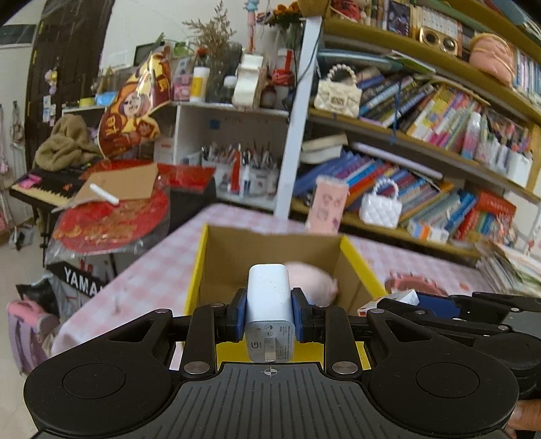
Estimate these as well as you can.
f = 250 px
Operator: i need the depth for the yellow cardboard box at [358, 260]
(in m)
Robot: approx. 0.37 meters
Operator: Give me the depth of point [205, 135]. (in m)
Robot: approx. 0.96 meters
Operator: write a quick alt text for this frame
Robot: A black gripper in front of an open yellow box on a table, with shelves full of books and bags behind.
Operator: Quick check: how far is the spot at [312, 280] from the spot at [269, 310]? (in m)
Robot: approx. 0.27 meters
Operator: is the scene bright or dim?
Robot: bright, evenly lit
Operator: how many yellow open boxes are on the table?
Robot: just one
